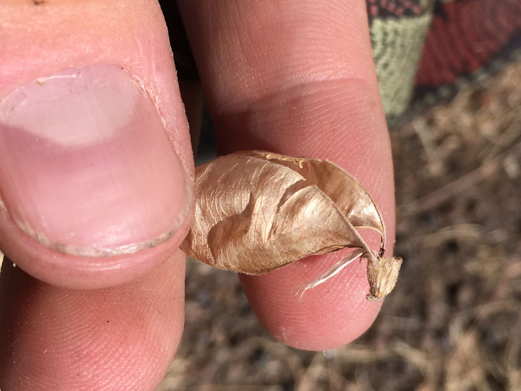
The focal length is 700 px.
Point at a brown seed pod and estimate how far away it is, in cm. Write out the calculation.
Position in the image: (277, 211)
Edge pixels: (196, 213), (377, 210)
Size in the image = √((377 - 196)² + (213 - 210)²) = 181 px
True size ≈ 1.7 cm
Depth = focal length × true size / size in the image = 700 × 1.7 / 181 = 6.6 cm
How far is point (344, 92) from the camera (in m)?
0.08
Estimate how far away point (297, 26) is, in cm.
8.2
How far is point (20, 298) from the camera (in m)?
0.08
